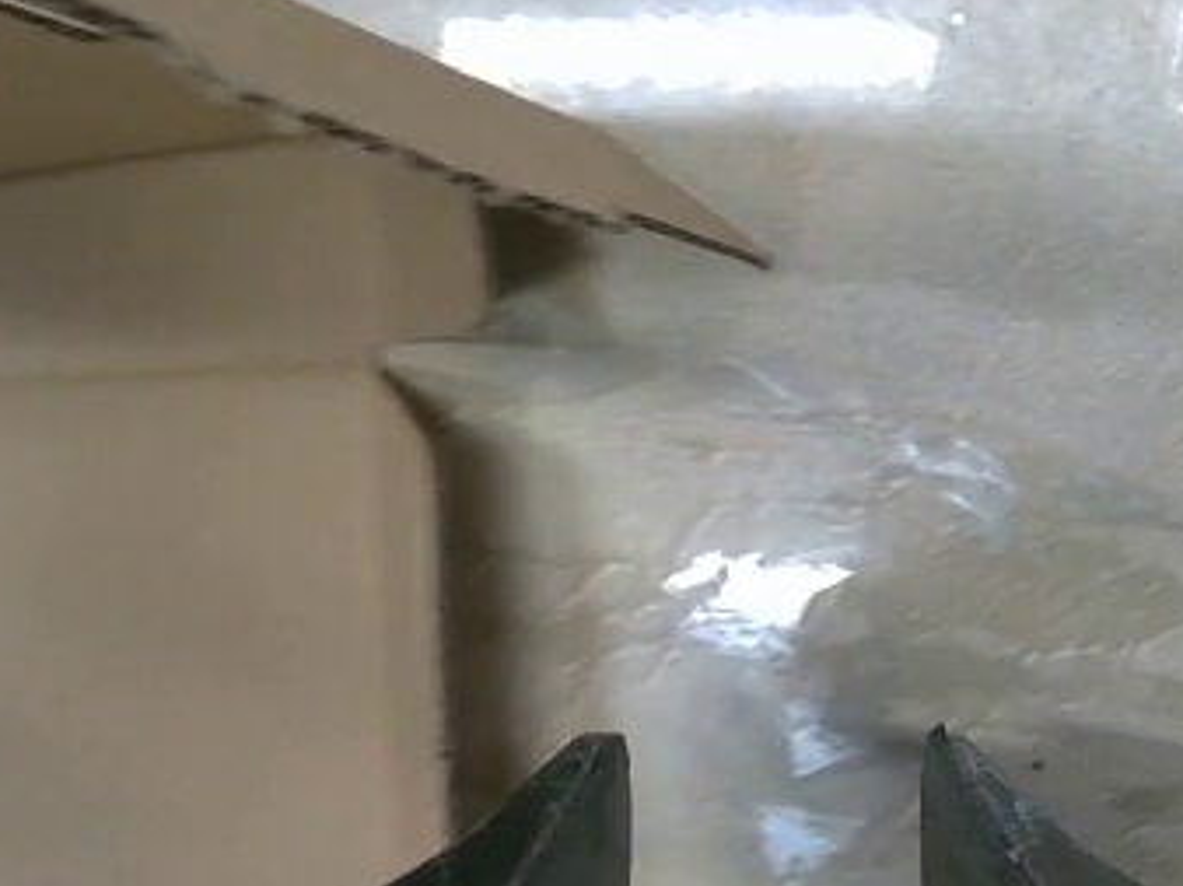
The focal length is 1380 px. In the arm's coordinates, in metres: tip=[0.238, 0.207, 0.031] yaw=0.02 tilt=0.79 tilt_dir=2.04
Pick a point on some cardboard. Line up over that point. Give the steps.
Cardboard: pixel (40, 586)
Where the gripper would land: (841, 716)
Gap right in the image ≈ -0.135 m
Gap up in the image ≈ 0.007 m
Image right, in the arm's axes = (cos(yaw), sin(yaw)) = (cos(0.02), sin(0.02)) = (1.000, 0.020)
Image up, in the arm's axes = (-sin(yaw), cos(yaw)) = (-0.020, 1.000)
Move = gap right · image right + gap up · image up = -0.135 · (1.000, 0.020) + 0.007 · (-0.020, 1.000) = (-0.135, 0.004) m
Goal = tip + move = (0.238, 0.207) + (-0.135, 0.004) = (0.103, 0.211) m
Distance to move = √((-0.135)² + 0.004²) = 0.135 m
Lined up before the move (within 0.02 m)? 0.135 ≥ 0.02, so no
